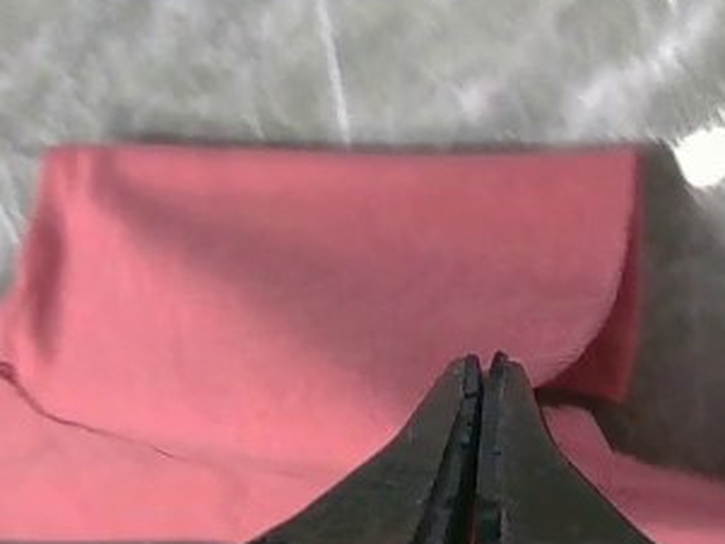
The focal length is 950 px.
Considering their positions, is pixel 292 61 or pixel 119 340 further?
pixel 119 340

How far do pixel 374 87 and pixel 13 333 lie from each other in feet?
0.560

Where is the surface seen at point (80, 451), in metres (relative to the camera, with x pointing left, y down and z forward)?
(0.098, 0.063, 0.356)

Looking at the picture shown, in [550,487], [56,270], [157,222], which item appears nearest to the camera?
[550,487]

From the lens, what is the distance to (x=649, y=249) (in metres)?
0.212

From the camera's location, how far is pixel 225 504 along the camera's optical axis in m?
0.314

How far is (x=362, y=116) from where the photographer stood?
256 millimetres

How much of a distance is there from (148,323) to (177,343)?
1.3cm

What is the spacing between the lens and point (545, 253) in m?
0.226

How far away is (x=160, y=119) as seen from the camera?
304 millimetres

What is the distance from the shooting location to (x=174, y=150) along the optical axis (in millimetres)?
301

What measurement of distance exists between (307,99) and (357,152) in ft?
0.073

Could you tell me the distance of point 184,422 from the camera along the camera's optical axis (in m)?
0.304

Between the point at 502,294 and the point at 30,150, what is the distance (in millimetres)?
192

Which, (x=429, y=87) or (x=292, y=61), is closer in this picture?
(x=429, y=87)

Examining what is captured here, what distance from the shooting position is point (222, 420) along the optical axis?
292 mm

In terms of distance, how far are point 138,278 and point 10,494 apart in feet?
0.422

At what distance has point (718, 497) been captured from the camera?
0.666ft

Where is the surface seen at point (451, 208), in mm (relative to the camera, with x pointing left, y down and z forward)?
(-23, -16, 241)

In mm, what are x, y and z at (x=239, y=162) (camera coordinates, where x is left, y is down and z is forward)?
(35, -32, 284)

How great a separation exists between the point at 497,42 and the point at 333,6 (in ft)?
0.166

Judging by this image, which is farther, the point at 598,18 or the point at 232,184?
the point at 232,184

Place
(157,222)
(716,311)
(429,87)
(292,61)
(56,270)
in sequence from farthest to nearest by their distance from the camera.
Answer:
(56,270) > (157,222) > (292,61) > (429,87) > (716,311)
